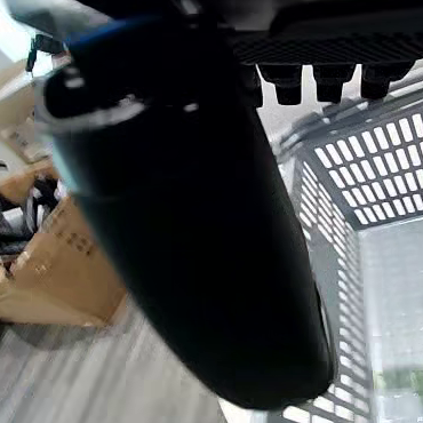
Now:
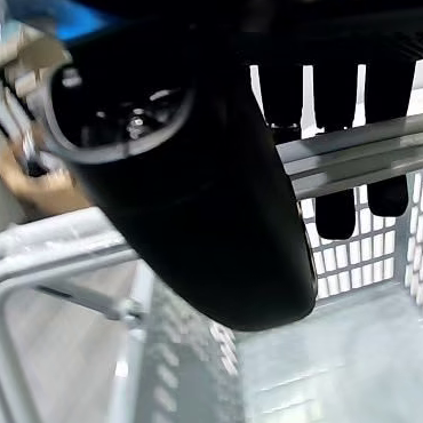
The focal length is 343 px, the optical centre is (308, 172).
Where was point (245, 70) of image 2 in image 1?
on the gripper
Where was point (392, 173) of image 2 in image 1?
moved
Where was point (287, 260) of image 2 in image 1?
on the gripper
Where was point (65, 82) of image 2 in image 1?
on the gripper
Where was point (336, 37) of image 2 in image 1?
on the gripper
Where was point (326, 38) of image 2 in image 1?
on the gripper
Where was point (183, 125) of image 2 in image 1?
moved
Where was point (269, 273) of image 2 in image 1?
on the gripper
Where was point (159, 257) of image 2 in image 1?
on the gripper
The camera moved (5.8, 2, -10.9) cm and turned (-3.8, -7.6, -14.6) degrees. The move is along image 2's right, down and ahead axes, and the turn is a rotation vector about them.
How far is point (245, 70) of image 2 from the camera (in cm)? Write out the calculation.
In image 1: it moves with the camera, so can't triangulate
Depth ≈ 6.5 cm
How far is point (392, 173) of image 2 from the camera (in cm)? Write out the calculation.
In image 1: it moved, so can't triangulate
Depth ≈ 10.5 cm
